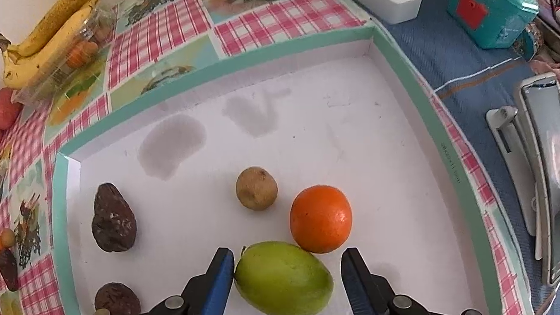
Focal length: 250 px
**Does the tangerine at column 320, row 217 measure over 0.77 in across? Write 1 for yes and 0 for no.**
1

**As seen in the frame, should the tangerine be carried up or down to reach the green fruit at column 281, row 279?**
down

